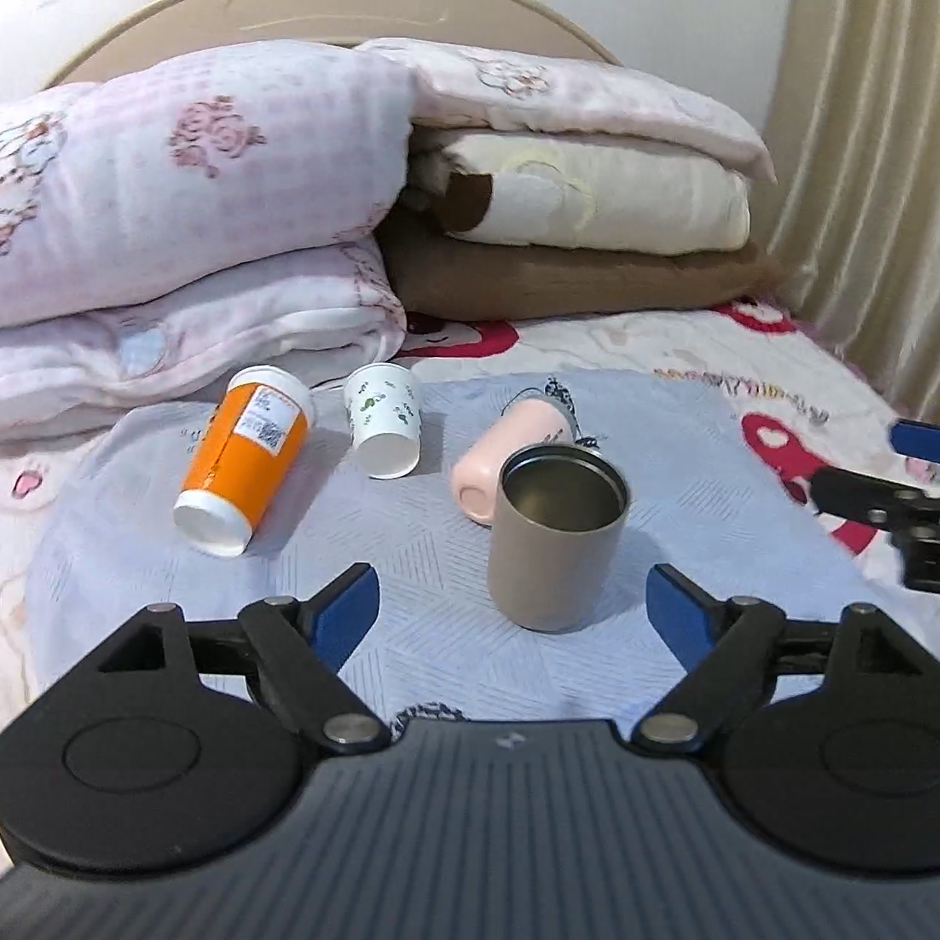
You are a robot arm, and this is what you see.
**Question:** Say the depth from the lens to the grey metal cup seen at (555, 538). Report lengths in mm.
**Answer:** 287 millimeters

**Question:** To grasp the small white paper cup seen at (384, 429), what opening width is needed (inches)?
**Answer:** 2.3 inches

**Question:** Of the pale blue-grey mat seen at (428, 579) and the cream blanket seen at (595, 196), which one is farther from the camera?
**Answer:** the cream blanket

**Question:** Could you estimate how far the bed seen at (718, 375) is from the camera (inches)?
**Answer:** 27.2 inches

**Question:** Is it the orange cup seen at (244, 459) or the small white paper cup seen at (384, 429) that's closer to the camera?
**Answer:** the orange cup

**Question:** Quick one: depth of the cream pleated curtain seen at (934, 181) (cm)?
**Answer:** 74.2 centimeters

